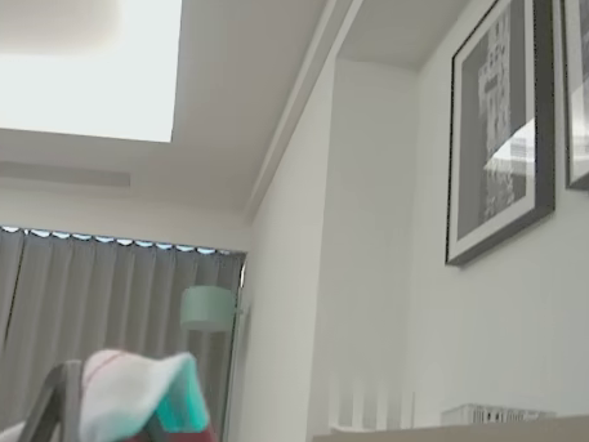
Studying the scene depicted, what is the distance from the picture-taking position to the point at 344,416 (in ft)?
6.496

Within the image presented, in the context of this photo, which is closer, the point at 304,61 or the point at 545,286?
the point at 545,286

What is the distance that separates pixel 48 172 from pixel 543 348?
10.782 ft

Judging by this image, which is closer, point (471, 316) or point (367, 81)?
point (471, 316)

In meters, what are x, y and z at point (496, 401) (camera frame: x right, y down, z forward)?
(0.439, 0.407, 1.565)

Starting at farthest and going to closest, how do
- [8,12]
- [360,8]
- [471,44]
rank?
[8,12] → [360,8] → [471,44]

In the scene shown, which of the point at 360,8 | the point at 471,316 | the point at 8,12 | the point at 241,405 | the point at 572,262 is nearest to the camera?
the point at 572,262

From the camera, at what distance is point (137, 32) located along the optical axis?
9.180 feet

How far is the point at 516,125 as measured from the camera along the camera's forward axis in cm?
170.2

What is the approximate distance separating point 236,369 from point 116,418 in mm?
3797

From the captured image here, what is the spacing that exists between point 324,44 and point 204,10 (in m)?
0.476

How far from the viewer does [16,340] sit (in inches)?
147.73

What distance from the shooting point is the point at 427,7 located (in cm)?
227.5

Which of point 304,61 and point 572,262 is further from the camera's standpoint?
point 304,61

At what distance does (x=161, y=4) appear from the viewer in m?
2.643

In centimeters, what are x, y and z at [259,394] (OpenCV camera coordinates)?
(-13.5, 76.5, 284.4)

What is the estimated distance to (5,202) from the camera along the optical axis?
402.6cm

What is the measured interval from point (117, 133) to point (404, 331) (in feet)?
6.256

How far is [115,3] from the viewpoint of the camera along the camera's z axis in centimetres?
263.7

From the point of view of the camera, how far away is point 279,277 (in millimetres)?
2896

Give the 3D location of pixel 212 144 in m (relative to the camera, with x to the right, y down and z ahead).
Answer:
(-0.442, -0.413, 3.578)

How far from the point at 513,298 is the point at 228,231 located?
2862 millimetres

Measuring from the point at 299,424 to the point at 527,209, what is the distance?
95.3cm
